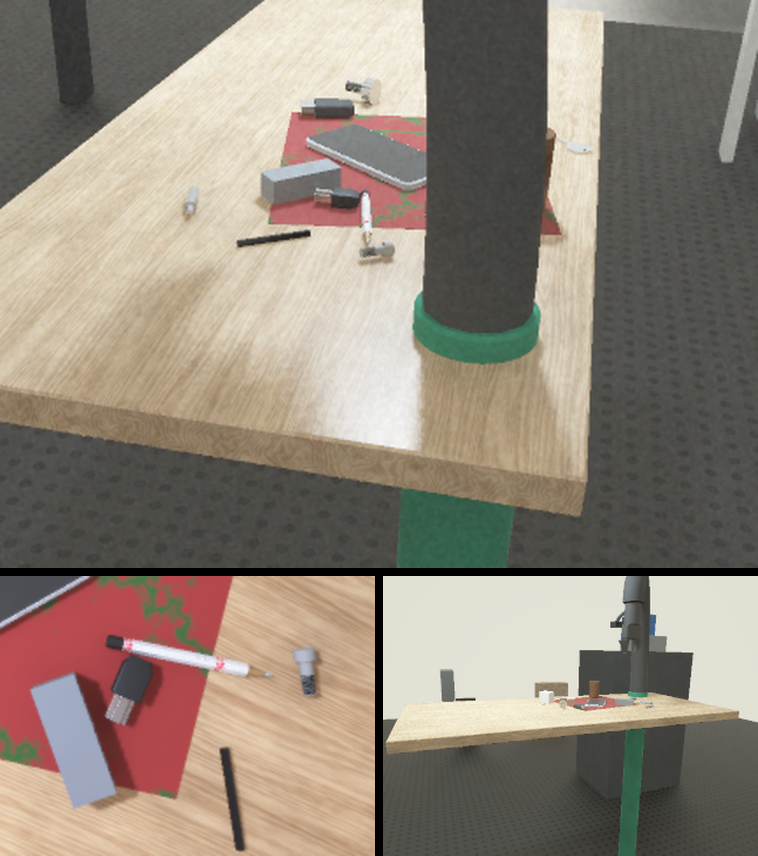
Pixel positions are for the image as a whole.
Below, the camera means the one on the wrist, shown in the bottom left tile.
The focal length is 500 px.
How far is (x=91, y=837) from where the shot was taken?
0.984ft

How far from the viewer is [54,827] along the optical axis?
294mm

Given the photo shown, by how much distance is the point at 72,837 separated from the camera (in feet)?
0.976

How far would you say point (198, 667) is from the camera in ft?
0.975

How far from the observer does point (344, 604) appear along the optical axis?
0.310 m

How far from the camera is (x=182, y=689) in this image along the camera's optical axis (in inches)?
11.70

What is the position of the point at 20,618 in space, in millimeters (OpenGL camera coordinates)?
(-96, 56, -272)

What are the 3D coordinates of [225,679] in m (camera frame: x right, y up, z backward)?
(0.022, 0.022, -0.302)

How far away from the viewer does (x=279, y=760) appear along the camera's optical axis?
0.316 m

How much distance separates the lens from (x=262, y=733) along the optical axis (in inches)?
12.26
